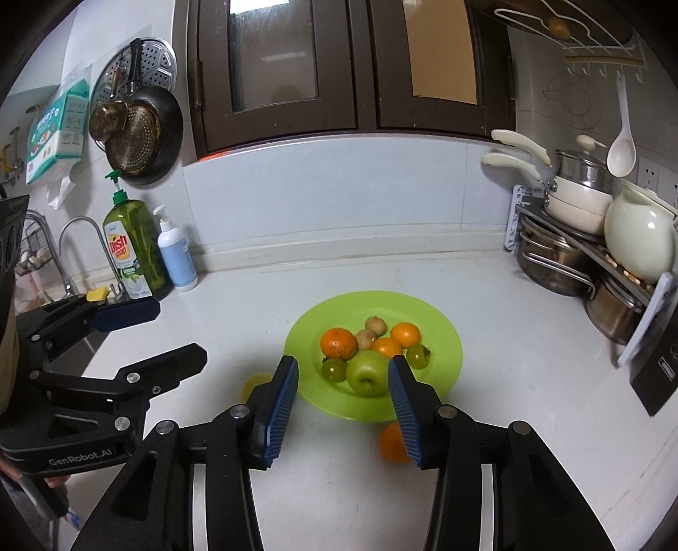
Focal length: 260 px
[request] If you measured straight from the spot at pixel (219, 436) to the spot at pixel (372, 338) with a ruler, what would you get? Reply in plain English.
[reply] I get 260 mm.
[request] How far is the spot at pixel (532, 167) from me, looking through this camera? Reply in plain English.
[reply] Approximately 367 mm.
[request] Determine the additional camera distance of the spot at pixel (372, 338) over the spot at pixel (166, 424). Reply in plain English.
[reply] The spot at pixel (372, 338) is farther by 249 mm.
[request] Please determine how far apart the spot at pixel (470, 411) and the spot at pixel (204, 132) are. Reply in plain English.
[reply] 693 mm
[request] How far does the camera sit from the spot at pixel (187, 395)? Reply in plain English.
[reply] I'd estimate 275 mm.
